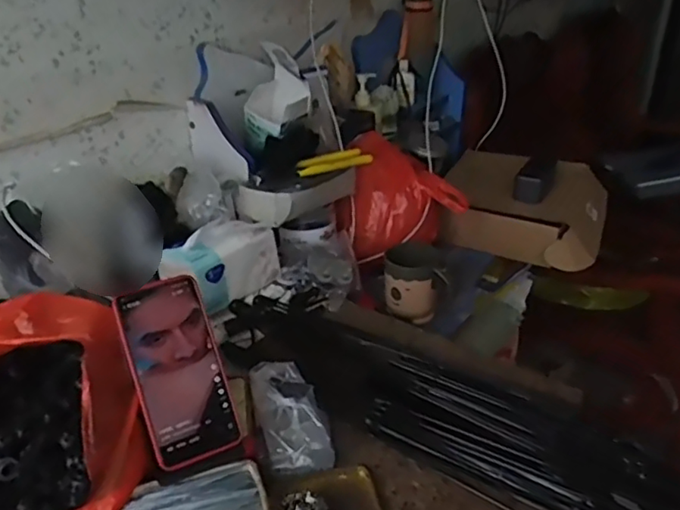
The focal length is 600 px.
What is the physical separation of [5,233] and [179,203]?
259 millimetres

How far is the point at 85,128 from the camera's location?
2.776 ft

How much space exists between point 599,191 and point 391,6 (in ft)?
1.99

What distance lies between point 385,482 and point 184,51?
71.0 centimetres

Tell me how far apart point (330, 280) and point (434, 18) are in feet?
2.27

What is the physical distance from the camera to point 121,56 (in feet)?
2.82

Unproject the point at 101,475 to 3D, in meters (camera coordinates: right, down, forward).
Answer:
(-0.191, 0.177, 0.483)

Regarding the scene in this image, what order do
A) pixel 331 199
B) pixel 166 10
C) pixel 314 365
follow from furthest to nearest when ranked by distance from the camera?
pixel 331 199
pixel 166 10
pixel 314 365

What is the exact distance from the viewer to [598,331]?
1.66m

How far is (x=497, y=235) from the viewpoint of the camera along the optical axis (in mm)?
1097

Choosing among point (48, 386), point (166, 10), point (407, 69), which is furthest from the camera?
point (407, 69)

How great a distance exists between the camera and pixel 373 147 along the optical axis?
1.04m

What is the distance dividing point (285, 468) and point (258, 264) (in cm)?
33.4

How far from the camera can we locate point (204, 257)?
0.79 metres

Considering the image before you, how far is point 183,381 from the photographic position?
55.0 centimetres

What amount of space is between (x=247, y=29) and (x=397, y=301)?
53.0 cm

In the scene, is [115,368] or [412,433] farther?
[412,433]

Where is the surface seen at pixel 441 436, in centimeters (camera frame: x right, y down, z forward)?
(10.4, 18.6, 61.9)

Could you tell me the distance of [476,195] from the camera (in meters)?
1.44

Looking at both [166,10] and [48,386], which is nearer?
[48,386]

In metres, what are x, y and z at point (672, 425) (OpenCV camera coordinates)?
(0.832, 0.428, 1.513)

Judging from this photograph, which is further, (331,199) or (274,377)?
(331,199)

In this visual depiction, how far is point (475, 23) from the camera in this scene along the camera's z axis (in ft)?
4.45
